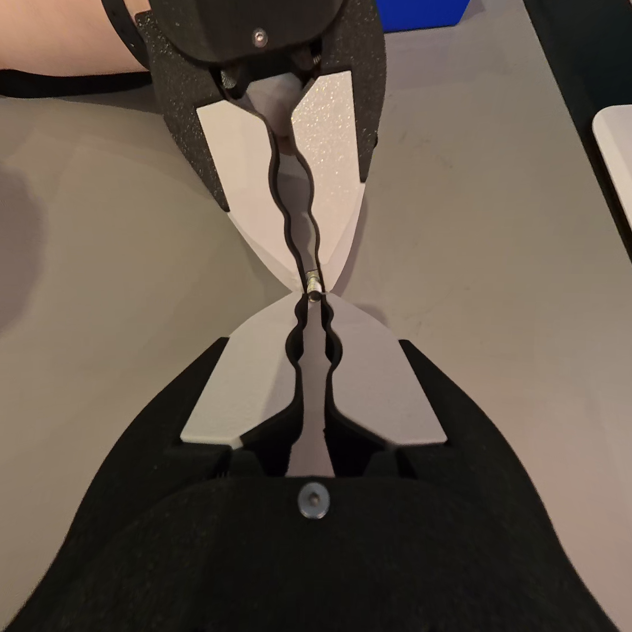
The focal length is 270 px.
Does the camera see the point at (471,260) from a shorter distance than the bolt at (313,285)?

no

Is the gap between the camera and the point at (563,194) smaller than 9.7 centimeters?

no

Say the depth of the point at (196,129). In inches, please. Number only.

4.4

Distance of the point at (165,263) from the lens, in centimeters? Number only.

22.0

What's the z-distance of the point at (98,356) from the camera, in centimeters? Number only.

20.2

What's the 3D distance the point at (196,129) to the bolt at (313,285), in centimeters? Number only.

8.4

